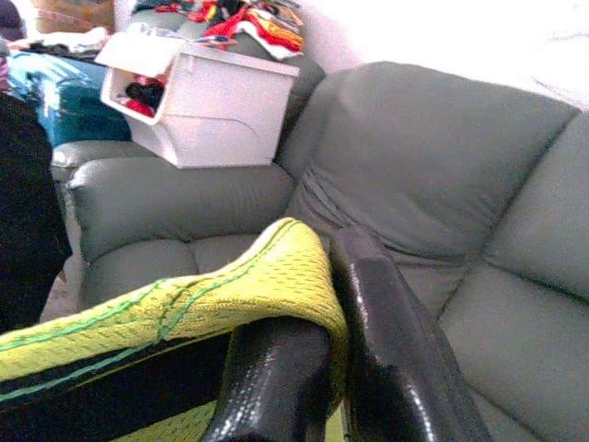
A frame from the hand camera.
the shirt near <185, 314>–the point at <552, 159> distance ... 82 cm.
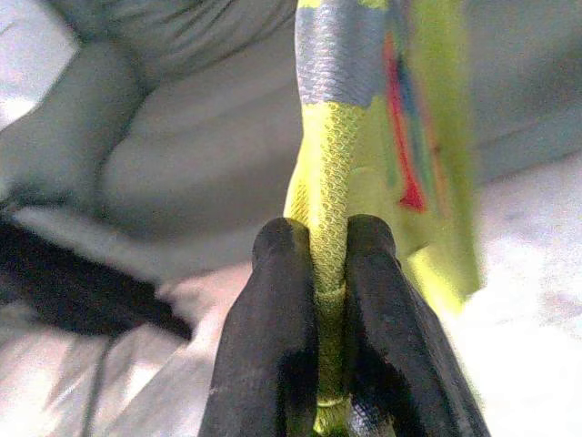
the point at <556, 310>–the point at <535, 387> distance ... 15 cm.
